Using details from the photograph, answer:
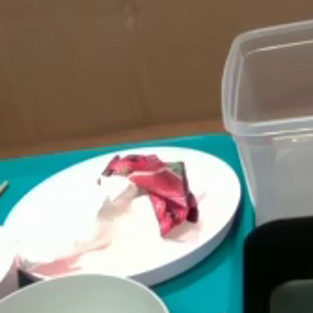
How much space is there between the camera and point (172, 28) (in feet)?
1.986

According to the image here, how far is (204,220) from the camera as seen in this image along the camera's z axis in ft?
1.414

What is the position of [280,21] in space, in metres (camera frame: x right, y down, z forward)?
(0.115, -0.127, 0.585)

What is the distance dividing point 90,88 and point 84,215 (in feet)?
0.670

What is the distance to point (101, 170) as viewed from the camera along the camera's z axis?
53.3 centimetres

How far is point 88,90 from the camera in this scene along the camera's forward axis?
654 millimetres

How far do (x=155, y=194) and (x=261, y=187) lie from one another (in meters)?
0.079

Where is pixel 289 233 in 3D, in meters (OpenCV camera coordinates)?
(0.078, 0.046, 0.371)

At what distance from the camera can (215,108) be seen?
63.9cm

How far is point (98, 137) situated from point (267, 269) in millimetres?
337

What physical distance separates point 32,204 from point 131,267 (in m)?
0.136

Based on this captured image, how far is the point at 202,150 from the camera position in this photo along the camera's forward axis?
1.793 ft

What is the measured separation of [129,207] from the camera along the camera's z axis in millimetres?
440

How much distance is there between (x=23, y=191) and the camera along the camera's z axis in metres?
0.570

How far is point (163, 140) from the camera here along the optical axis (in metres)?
0.573

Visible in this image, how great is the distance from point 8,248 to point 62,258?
3.8 cm

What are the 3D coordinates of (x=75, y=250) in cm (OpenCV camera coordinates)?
(-5.8, 6.6, 42.5)
